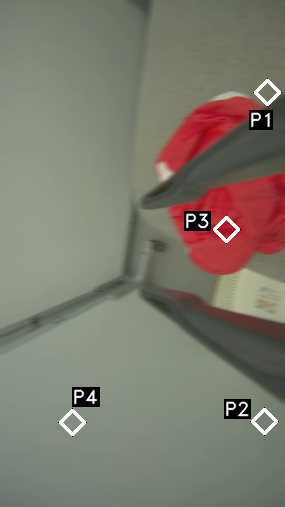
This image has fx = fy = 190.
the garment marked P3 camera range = 250 mm.
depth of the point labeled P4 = 397 mm.
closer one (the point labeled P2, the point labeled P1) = The point labeled P1.
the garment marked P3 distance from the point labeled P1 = 165 mm.
